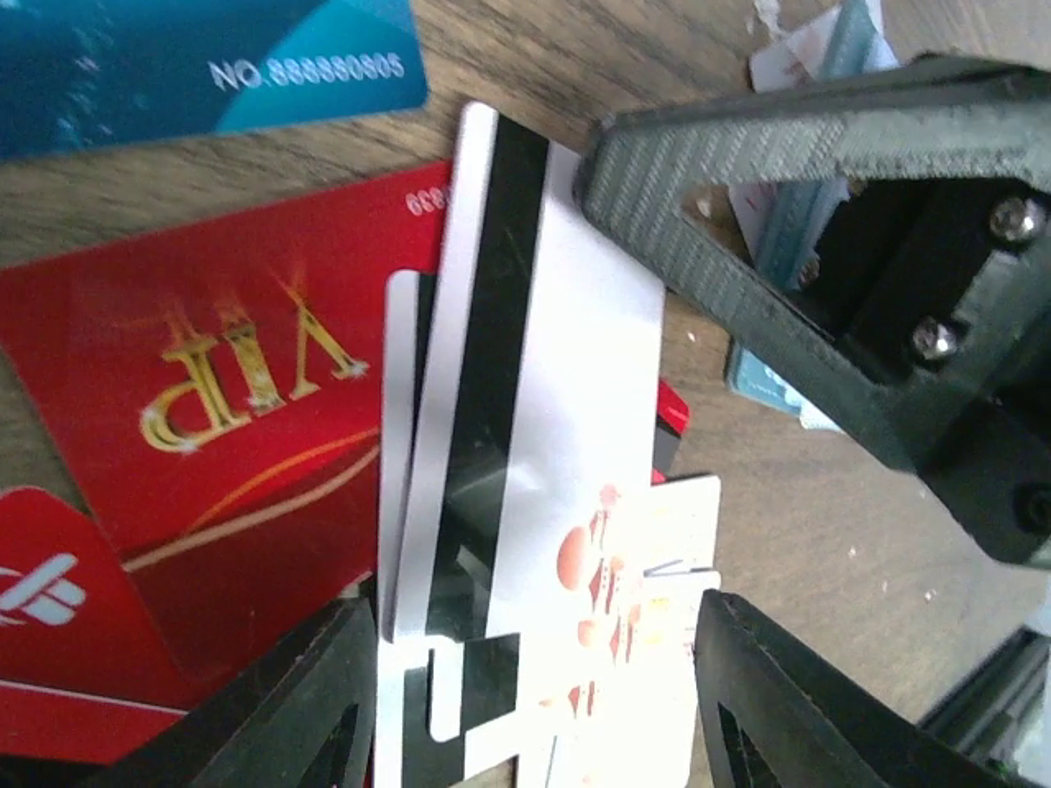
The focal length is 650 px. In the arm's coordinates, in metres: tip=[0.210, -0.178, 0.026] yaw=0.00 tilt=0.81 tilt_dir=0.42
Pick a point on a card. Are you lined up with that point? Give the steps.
Card: pixel (537, 398)
Where the gripper would land if lowered vertically: (465, 598)
Offset right in the image: about 0.017 m
Offset up in the image: about 0.032 m
Image right, in the arm's axes = (cos(yaw), sin(yaw)) = (cos(0.00), sin(0.00)) = (1.000, 0.000)
Image up, in the arm's axes = (-sin(yaw), cos(yaw)) = (0.000, 1.000)
Move = offset right * image right + offset up * image up = 0.017 * (1.000, 0.000) + 0.032 * (0.000, 1.000) = (0.017, 0.032) m
Goal = tip + move = (0.210, -0.178) + (0.017, 0.032) = (0.227, -0.146) m
Length of the move = sqrt(0.017^2 + 0.032^2) = 0.036 m
Lined up (within 0.02 m)? 0.036 >= 0.02, so no
